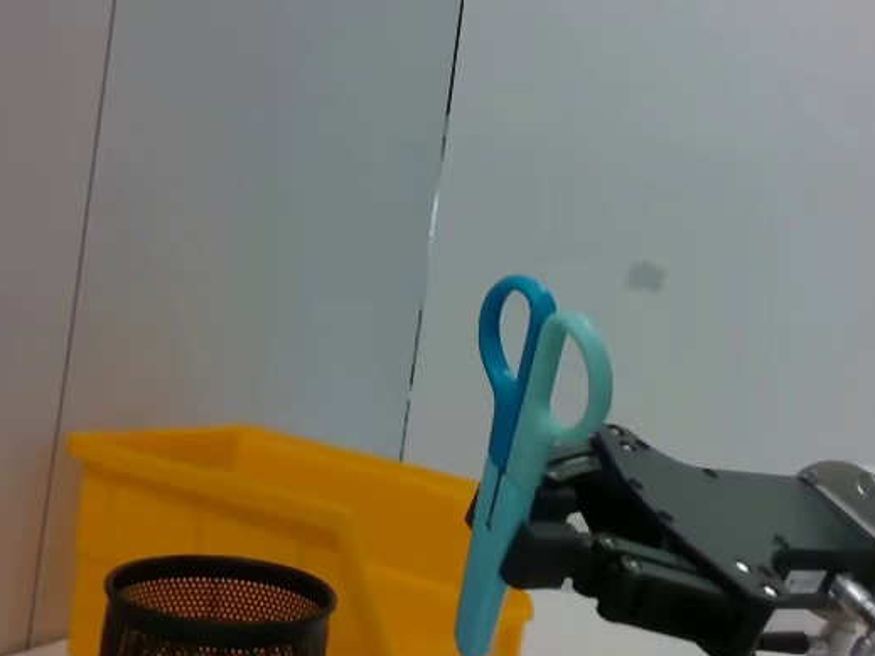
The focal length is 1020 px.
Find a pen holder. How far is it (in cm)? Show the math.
Location: (199, 626)
Opposite edges: (103, 628), (326, 628)
Apparent span = 326 - 103 = 223 px
Real span ~ 7.6 cm
Distance = focal length * real span / apparent span = 1020 * 7.6 / 223 = 34.8 cm
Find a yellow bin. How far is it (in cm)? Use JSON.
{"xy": [383, 638], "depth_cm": 43.3}
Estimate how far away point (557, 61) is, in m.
0.91
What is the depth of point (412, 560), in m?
0.59
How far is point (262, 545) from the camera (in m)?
0.48
